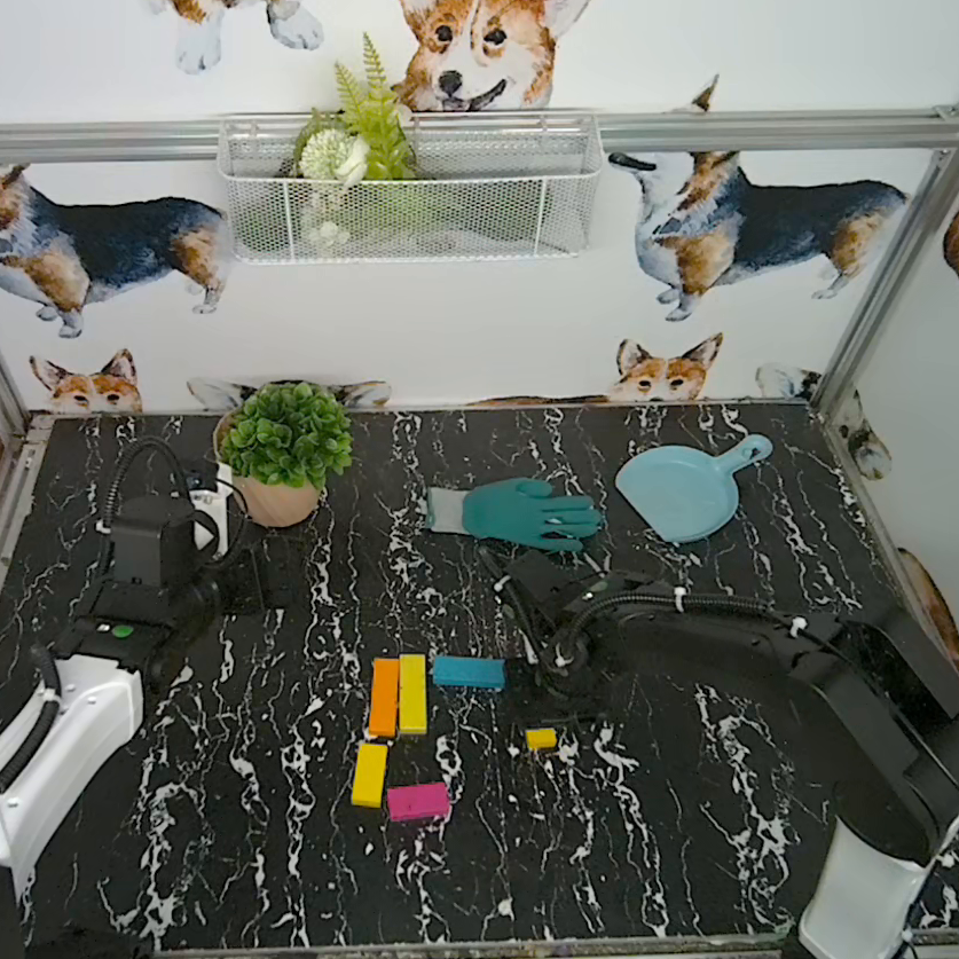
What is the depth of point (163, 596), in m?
0.659
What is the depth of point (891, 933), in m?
0.602
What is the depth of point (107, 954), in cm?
63.2
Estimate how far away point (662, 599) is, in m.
0.639
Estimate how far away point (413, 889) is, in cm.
82.7
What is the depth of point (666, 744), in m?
0.922
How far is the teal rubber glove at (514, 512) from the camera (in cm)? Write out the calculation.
Edges: (426, 506), (603, 519)
Physical size ≈ 22.9 cm
Size in the image = √((603 − 426)² + (519 − 506)²) = 177 px
Focal length ≈ 860 px
Depth = focal length × physical size / size in the image = 860 × 22.9 / 177 = 111.3 cm
